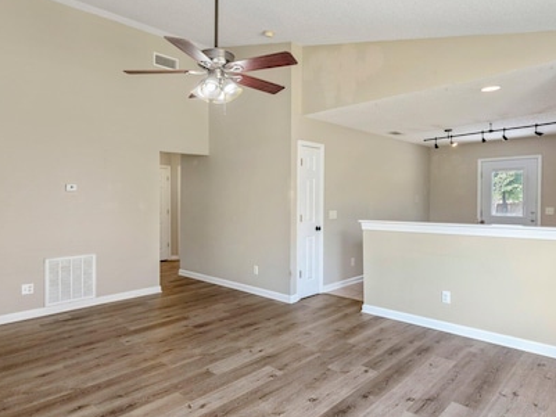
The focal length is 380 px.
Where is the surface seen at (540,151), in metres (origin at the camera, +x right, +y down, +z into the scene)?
(4.68, -1.01, 6.79)

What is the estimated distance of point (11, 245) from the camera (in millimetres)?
4139

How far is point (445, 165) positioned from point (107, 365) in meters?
7.27

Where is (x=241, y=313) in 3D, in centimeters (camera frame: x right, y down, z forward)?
(-43, 125, 454)

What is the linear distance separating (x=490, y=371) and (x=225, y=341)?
229 cm

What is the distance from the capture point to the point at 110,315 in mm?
4450

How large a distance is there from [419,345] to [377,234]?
4.45 ft

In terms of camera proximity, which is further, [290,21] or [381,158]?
[381,158]

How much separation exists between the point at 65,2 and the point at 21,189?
2.18 m

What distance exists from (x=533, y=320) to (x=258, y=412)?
2.64 m

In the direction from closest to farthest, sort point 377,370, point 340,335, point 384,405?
point 384,405 < point 377,370 < point 340,335

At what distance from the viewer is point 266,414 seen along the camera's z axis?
245 centimetres

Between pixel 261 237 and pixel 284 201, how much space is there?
66 cm

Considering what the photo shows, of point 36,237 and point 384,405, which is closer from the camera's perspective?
point 384,405

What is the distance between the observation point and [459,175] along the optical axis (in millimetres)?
7830

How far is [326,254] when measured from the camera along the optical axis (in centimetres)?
559

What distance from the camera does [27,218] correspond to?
13.9 ft

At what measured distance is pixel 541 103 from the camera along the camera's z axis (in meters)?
4.47

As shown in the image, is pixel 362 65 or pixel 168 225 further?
pixel 168 225

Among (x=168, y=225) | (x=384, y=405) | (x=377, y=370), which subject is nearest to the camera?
(x=384, y=405)

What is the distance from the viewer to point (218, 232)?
593 cm

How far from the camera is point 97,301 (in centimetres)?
483

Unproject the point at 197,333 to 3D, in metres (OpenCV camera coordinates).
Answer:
(-0.82, 1.27, 3.90)
